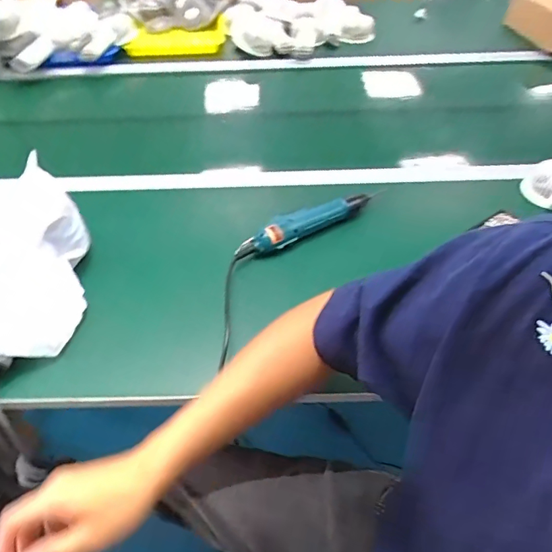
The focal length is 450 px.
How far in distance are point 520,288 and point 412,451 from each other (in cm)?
18.2

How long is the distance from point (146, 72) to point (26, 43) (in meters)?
0.259

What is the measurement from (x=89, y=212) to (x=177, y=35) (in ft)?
2.037

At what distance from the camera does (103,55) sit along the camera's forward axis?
104.6cm

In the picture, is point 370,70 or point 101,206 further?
point 370,70

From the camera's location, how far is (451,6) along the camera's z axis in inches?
52.27

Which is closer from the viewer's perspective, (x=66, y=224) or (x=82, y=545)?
(x=82, y=545)

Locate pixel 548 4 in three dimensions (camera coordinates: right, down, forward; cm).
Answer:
(57.6, -57.6, 108.2)

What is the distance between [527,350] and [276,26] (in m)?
1.095

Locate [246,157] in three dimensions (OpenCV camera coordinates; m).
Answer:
(-0.069, -0.263, 1.039)

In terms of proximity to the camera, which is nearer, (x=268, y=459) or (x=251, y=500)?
(x=251, y=500)

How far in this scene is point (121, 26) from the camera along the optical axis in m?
1.082

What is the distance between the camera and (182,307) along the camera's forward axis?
88.6 cm

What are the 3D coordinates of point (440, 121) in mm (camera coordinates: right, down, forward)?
(325, -305, 972)

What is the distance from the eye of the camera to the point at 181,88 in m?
1.084

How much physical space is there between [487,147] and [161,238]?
0.696 meters

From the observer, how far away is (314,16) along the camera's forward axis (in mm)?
1199

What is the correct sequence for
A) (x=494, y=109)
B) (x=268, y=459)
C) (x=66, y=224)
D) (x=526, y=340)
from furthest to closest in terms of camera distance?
(x=494, y=109) → (x=268, y=459) → (x=66, y=224) → (x=526, y=340)

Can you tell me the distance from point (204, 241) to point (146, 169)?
377 millimetres

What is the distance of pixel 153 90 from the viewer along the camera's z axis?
1.074 meters

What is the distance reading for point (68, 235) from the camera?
58.4 centimetres

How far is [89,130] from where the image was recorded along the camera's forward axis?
3.363ft

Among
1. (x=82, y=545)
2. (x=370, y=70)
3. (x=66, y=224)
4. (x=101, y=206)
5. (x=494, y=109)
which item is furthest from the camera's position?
(x=370, y=70)
